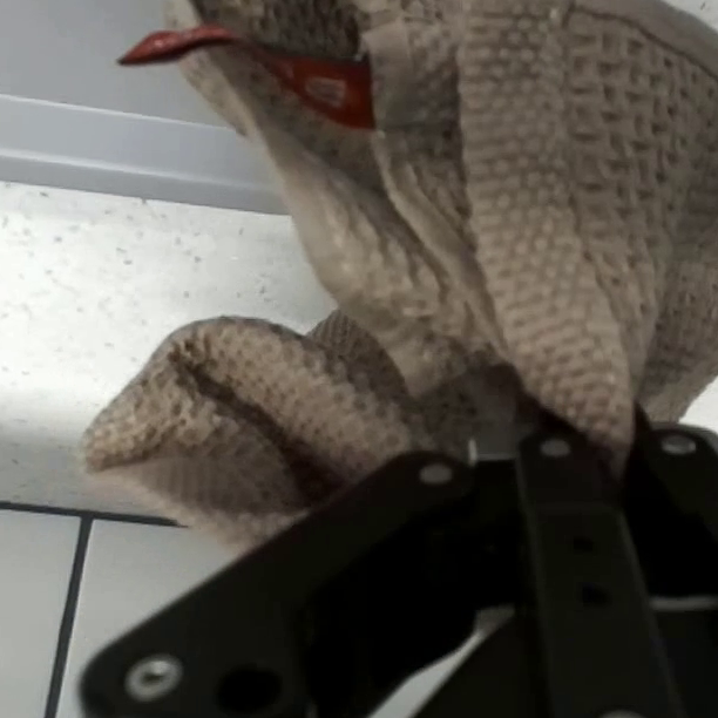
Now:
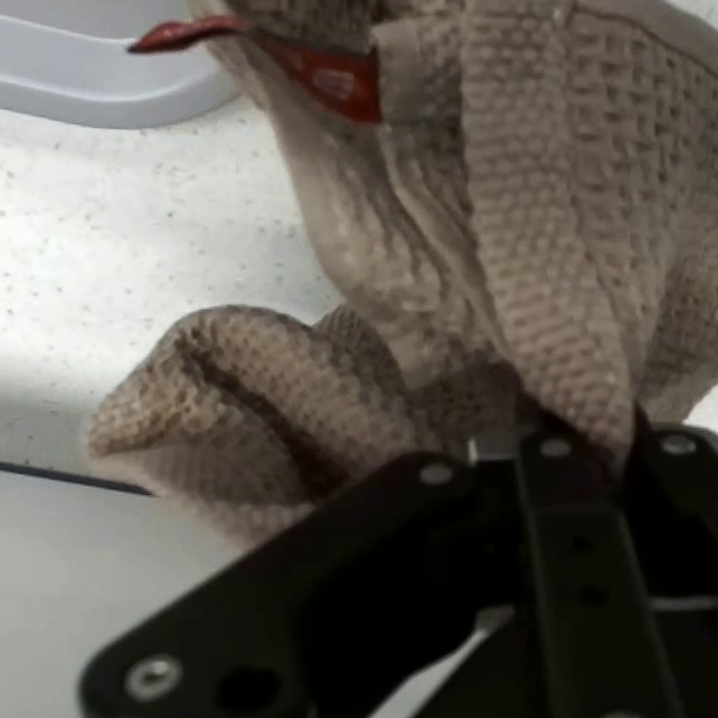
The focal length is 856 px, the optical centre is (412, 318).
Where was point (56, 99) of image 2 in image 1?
[256, 193]
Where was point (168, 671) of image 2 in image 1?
on the gripper
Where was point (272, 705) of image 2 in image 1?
on the gripper
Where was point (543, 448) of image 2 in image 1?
on the gripper
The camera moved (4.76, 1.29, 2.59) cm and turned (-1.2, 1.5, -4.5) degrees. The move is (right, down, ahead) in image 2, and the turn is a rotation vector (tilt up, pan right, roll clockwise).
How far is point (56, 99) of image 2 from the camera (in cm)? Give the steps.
Match in image 1: (256, 193)
Lens distortion: small
Without the rotation = (256, 193) rotated by (1.2, -1.5, 4.5) degrees = (243, 161)
Shift in x = 243 − 56 = 187 px
Pixels from centre = 243 − 412 = -169 px
Depth = (focal length × move right − pixels from centre × move ahead) / shift = (856 × 4.76 − (-169) × 2.59) / 187 = (4074.56 − (-437.71)) / 187 = 4512.27 / 187 = 24.1 cm
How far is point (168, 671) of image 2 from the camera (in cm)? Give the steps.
Match in image 1: it moves with the camera, so can't triangulate
Depth by eye ≈ 8.4 cm
